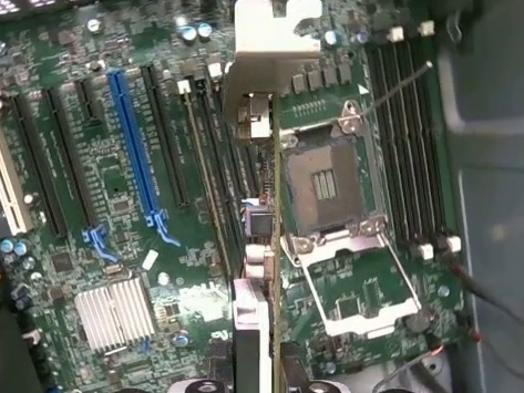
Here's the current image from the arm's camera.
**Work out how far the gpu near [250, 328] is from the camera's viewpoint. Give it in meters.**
I'd estimate 0.136 m.

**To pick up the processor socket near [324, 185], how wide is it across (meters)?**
Something like 0.049 m.

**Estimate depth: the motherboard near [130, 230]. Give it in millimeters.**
It's about 288 mm away.

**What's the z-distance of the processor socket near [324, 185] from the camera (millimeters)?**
The processor socket near [324, 185] sits about 297 mm away.

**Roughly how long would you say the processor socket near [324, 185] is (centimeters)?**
Somewhere around 6.9 cm.

